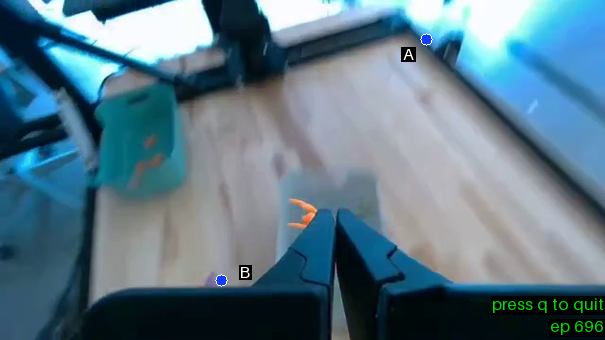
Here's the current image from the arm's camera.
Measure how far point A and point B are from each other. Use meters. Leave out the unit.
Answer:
0.653
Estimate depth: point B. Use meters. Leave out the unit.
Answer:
0.442
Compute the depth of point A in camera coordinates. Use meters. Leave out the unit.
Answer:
0.693
